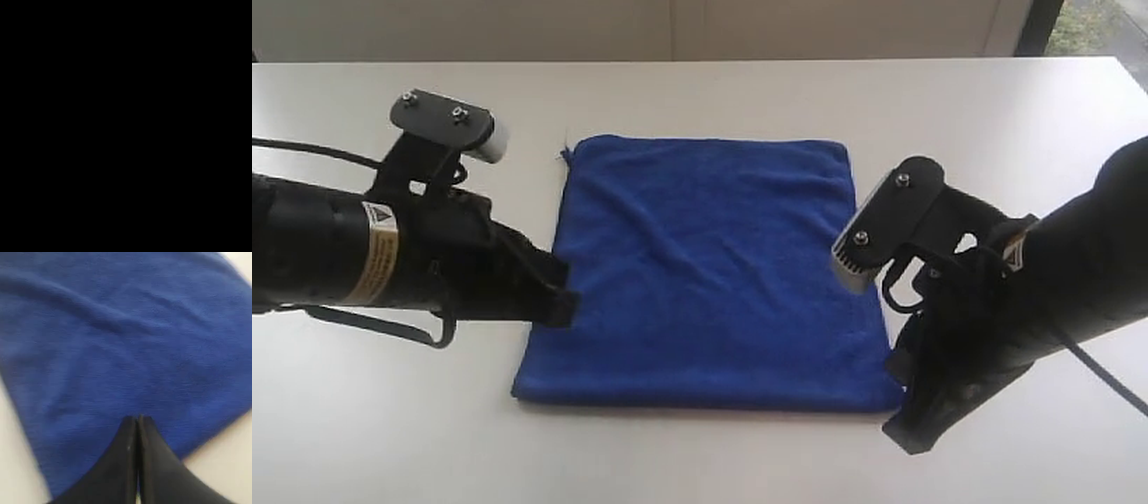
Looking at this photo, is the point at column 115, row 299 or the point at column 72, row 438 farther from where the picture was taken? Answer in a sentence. Between the point at column 115, row 299 and the point at column 72, row 438, the one lying at greater depth is the point at column 115, row 299.
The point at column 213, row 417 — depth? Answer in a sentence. The point at column 213, row 417 appears at a camera distance of 0.243 m.
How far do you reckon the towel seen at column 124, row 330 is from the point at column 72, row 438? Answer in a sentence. Measured point to point, the towel seen at column 124, row 330 and the point at column 72, row 438 are 0.112 m apart.
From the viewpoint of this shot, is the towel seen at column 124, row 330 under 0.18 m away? Nope
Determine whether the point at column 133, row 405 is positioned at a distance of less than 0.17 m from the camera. Nope
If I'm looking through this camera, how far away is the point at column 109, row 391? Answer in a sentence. Looking through the camera, the point at column 109, row 391 is about 0.234 m away.
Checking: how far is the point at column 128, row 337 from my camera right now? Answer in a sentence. From the lens, the point at column 128, row 337 is about 0.252 m away.
